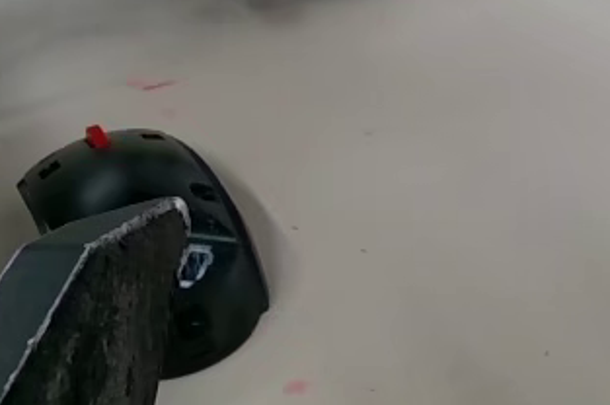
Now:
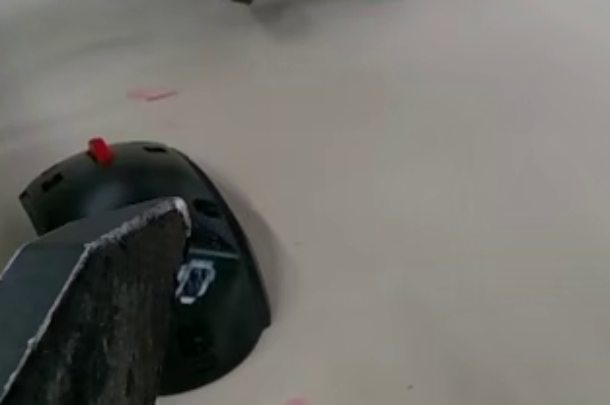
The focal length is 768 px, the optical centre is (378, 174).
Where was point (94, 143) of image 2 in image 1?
[91, 130]
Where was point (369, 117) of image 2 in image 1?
[367, 105]
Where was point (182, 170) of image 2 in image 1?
[179, 156]
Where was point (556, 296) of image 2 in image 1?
[555, 279]
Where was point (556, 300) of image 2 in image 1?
[555, 283]
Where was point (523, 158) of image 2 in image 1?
[521, 143]
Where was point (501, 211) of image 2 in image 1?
[500, 195]
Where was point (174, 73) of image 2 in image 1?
[172, 62]
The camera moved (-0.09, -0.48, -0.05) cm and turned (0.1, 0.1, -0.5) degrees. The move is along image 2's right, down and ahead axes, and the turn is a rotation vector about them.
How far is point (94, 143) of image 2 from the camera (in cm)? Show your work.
Same point in image 1: (91, 130)
Lens distortion: small
Without the rotation = (91, 130) rotated by (-0.1, -0.1, 0.5) degrees = (90, 129)
Disparity in y = 129 - 143 = -14 px
Pixels from centre = 129 - 174 = -45 px
Depth = (focal length * move down - pixels from centre * move ahead) / disparity = (768 * (-0.48) - (-45) * (-0.05)) / (-14) = (-368.64 - 2.25) / (-14) = -370.89 / (-14) = 26.5 cm
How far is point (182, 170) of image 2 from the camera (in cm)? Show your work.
Same point in image 1: (179, 156)
Lens distortion: small
Without the rotation = (179, 156) rotated by (-0.1, -0.1, 0.5) degrees = (178, 156)
Disparity in y = 156 - 170 = -14 px
Pixels from centre = 156 - 174 = -18 px
Depth = (focal length * move down - pixels from centre * move ahead) / disparity = (768 * (-0.48) - (-18) * (-0.05)) / (-14) = (-368.64 - 0.9) / (-14) = -369.54 / (-14) = 26.4 cm
